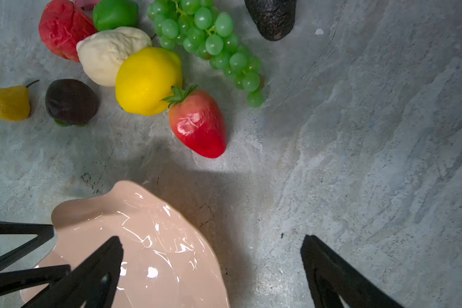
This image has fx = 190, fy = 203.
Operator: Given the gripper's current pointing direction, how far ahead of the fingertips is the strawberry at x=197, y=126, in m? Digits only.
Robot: 0.116
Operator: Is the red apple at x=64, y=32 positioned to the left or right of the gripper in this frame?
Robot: left
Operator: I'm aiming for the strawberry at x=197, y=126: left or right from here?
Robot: left
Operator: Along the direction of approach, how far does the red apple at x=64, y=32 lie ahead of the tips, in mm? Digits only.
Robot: 227
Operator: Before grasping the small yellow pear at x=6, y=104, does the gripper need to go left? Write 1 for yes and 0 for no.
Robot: 1
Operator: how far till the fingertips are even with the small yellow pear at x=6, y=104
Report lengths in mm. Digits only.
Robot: 238
